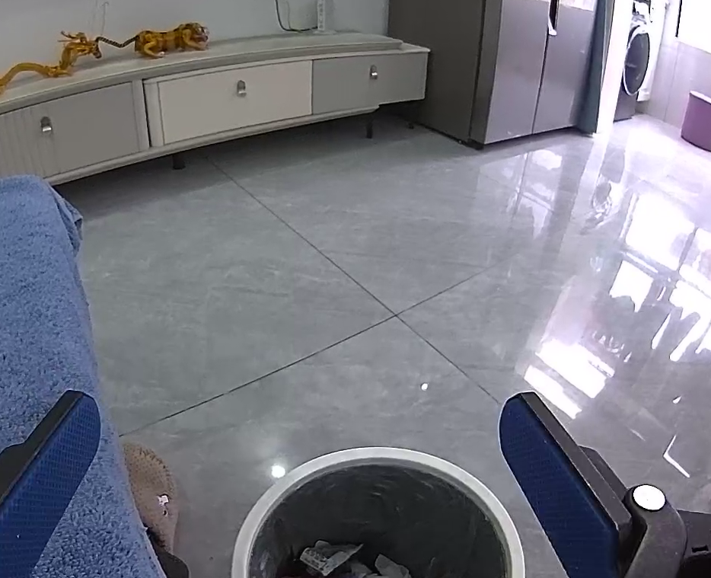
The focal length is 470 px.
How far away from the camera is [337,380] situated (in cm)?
83.5

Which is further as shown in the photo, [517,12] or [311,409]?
[517,12]

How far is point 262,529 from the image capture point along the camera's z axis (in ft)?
1.191

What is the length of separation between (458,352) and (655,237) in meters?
1.018

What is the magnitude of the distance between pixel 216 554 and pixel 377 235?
885mm

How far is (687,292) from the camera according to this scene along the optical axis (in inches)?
45.56

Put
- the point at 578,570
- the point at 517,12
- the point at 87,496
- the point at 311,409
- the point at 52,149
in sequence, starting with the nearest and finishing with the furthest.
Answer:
the point at 578,570
the point at 87,496
the point at 311,409
the point at 52,149
the point at 517,12

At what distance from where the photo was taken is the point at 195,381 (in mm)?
796

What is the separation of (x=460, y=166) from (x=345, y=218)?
610 mm

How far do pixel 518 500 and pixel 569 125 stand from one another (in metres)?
2.089

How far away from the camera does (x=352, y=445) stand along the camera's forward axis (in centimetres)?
72.5

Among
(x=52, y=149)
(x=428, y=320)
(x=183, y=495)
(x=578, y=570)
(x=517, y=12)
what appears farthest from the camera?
(x=517, y=12)

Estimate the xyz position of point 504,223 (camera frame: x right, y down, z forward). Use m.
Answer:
(0.451, -0.190, 1.358)

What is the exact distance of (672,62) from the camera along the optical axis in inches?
105.02

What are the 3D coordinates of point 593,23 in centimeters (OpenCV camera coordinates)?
(124.8, -129.3, 187.0)

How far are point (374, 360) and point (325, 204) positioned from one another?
62.0 cm

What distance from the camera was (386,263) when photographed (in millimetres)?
1143

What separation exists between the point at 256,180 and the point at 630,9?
2276 mm

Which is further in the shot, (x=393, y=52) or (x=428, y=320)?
(x=393, y=52)

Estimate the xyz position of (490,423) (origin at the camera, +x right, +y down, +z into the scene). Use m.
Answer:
(0.239, 0.235, 0.776)

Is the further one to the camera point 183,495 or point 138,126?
point 138,126

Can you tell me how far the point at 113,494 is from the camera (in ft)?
0.559

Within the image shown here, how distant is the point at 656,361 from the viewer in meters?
0.920
